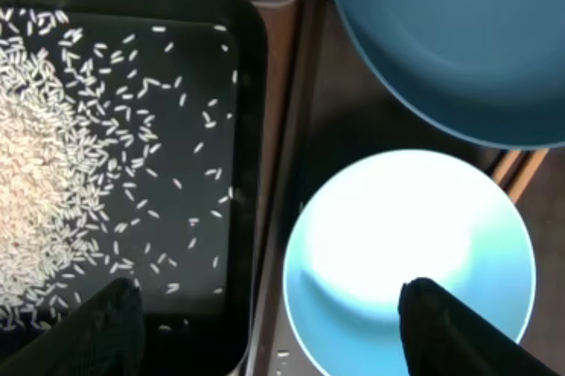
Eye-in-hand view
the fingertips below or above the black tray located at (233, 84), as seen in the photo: below
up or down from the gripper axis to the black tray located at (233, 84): down
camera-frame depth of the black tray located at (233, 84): 10.6 inches
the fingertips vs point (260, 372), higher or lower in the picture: higher
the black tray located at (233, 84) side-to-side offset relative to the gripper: 0.7 inches to the left
